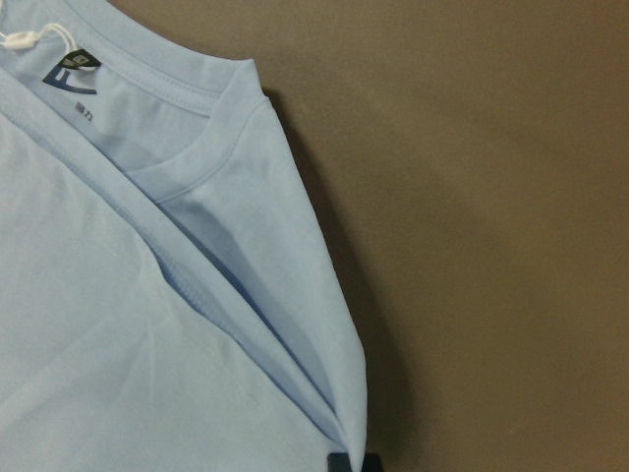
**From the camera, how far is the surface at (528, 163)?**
172 mm

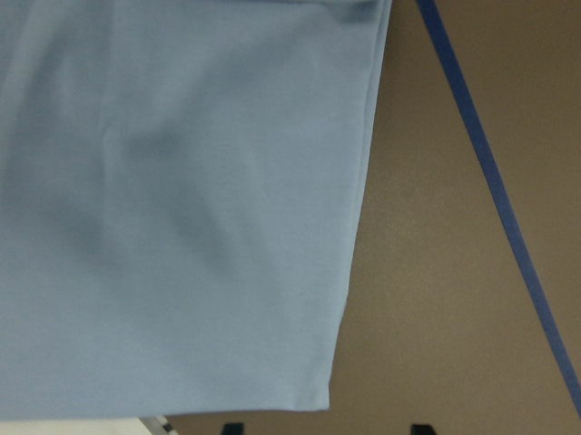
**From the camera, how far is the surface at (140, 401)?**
257 mm

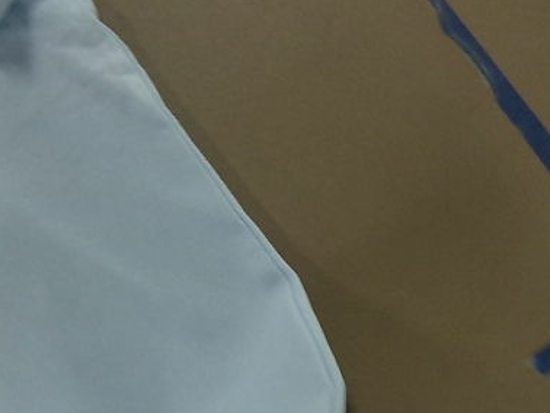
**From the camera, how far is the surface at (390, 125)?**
303 mm

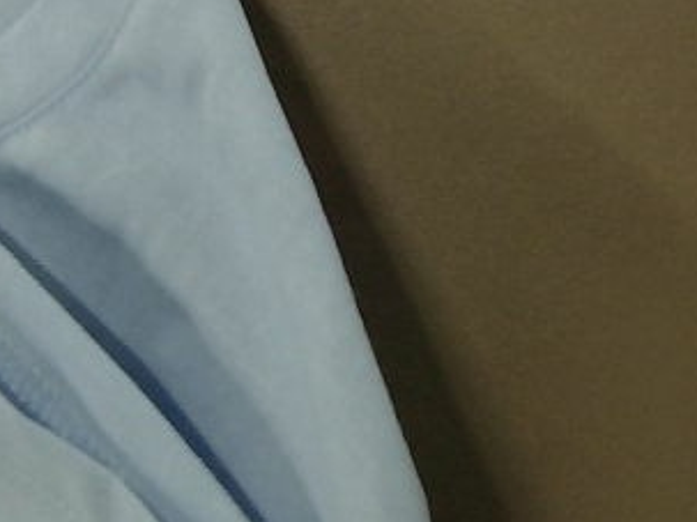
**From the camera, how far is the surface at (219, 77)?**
192 mm

